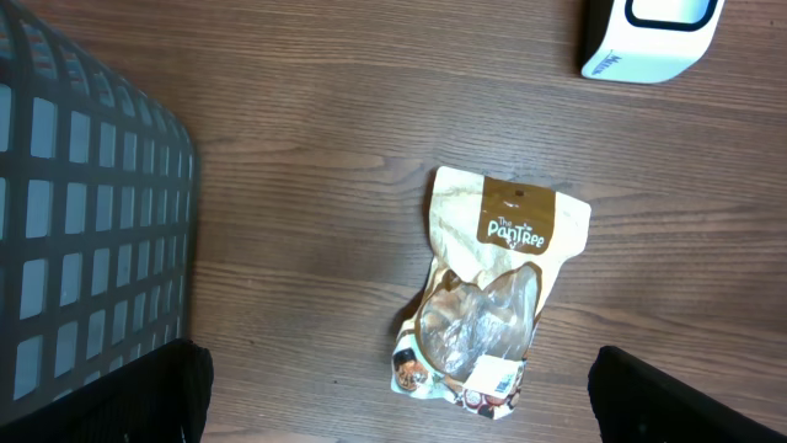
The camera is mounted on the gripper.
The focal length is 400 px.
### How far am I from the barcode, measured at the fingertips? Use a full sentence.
Measured at the fingertips, my distance to the barcode is 31.8 cm.

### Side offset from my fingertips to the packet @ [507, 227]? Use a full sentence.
Relative to the jaws, the side-to-side position of the packet is 9.8 cm right.

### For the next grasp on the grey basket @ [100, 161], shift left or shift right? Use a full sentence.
To reach the grey basket, the hand has to go left.

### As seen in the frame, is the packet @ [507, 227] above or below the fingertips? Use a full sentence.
The packet @ [507, 227] appears above the fingertips in the frame.

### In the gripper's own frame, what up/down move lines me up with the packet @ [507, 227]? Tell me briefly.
It's 8.7 cm down in the gripper's frame.

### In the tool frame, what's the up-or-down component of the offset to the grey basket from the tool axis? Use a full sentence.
Looking through the wrist camera, the vertical separation between the gripper's forward line and the grey basket is 0.4 cm up.

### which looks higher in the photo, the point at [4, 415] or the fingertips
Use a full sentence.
In the photo, the fingertips appear higher than the point at [4, 415].

